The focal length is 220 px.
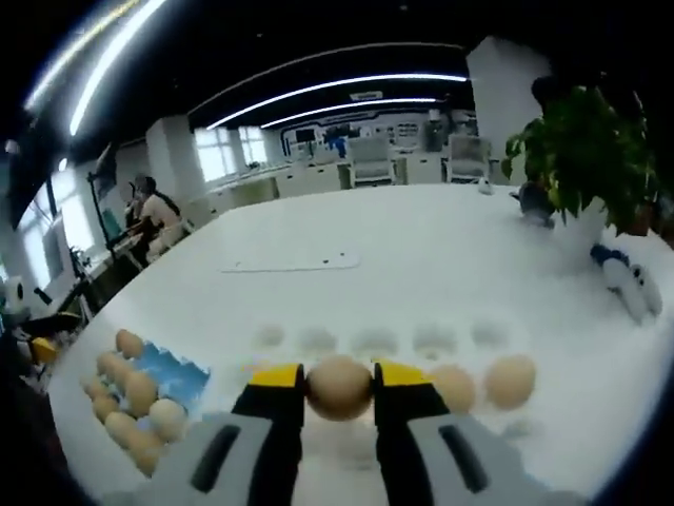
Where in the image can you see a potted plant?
[579, 158]

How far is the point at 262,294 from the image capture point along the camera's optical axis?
323mm

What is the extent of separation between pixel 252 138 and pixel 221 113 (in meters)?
1.657

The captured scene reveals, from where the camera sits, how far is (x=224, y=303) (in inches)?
12.50

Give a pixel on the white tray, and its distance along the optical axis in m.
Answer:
(421,342), 0.200 m

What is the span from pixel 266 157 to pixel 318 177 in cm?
454.4

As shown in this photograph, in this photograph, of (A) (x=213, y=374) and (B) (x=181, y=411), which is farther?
(A) (x=213, y=374)

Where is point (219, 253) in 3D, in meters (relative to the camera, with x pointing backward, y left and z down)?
(-0.514, 0.311, -0.020)

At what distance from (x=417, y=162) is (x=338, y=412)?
2473 mm

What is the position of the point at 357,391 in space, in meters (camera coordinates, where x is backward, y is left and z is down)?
(-0.094, -0.009, 0.064)

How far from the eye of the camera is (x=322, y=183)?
7.882 ft

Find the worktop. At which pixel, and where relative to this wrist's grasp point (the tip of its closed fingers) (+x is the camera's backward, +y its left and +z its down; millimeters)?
(421, 244), offset (-255, -138, -86)

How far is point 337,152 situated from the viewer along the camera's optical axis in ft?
7.781

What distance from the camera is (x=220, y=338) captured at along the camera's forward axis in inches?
9.66

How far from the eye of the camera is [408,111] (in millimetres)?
5033

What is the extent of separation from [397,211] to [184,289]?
0.543 metres

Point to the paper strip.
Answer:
(291, 263)

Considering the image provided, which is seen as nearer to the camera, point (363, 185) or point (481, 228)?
point (481, 228)

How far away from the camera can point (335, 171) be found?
90.90 inches

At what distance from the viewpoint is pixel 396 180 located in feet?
7.739

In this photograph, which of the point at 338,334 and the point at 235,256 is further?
the point at 235,256
